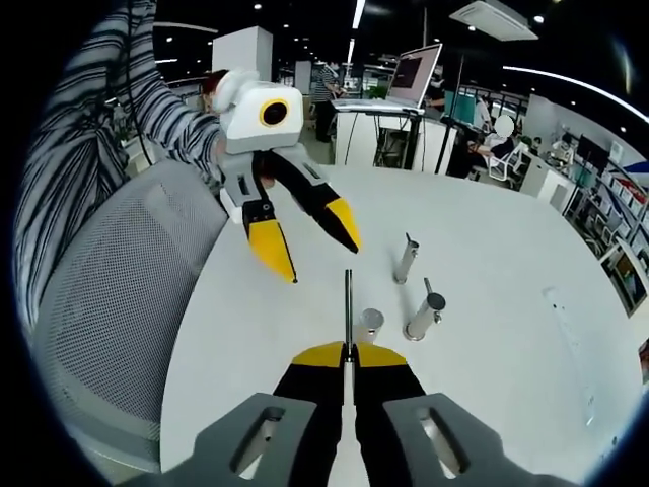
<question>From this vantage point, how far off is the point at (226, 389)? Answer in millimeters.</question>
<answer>157 mm.</answer>
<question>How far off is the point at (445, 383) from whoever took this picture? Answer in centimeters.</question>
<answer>17.1 cm.</answer>
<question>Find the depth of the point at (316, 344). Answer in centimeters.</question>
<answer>20.5 cm.</answer>
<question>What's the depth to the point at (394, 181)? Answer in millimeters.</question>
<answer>499 mm.</answer>
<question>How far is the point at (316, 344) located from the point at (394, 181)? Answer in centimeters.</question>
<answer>42.8 cm.</answer>
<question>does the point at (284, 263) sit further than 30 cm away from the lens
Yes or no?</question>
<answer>No.</answer>
